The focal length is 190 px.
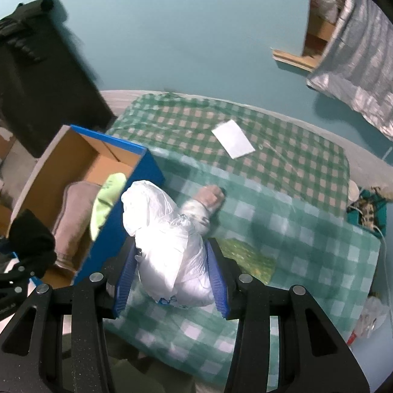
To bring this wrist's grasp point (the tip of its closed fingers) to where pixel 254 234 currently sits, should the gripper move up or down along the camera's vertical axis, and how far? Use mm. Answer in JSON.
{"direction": "down", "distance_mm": 31}

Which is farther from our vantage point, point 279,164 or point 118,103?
point 118,103

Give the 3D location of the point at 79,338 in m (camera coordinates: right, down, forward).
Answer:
(-0.034, 0.044, 0.036)

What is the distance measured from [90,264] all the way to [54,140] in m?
0.480

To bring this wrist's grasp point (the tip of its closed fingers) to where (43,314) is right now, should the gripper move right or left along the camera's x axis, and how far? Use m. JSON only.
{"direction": "left", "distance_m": 0.037}

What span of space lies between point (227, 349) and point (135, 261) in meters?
0.293

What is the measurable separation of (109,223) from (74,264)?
18.1 centimetres

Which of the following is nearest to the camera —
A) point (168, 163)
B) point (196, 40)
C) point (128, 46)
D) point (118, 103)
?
point (168, 163)

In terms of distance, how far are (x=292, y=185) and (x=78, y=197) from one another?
0.732m

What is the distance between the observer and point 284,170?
714mm

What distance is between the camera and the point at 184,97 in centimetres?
84.2

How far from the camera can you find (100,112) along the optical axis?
105.4cm

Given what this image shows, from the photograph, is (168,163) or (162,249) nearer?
(162,249)

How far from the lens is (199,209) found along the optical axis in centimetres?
30.0

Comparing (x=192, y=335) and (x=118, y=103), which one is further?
(x=118, y=103)

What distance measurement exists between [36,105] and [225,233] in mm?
1012

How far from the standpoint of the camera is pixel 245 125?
0.775 metres

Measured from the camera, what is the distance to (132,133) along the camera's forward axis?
85.1 centimetres

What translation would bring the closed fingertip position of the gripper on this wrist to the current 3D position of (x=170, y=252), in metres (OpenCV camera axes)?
(0.003, -0.006, -0.031)

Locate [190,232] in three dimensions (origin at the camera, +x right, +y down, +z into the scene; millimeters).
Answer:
(-3, 21, 107)

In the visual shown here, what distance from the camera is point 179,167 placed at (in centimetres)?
37.5

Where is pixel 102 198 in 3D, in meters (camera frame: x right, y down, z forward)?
(-0.185, 0.004, 0.334)

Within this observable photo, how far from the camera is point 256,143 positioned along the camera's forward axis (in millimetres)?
753

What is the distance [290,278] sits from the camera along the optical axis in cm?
28.3

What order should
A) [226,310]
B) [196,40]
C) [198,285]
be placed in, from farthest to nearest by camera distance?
[196,40] > [198,285] > [226,310]

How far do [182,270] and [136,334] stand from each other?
292 millimetres

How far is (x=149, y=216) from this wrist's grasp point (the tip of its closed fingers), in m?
0.034
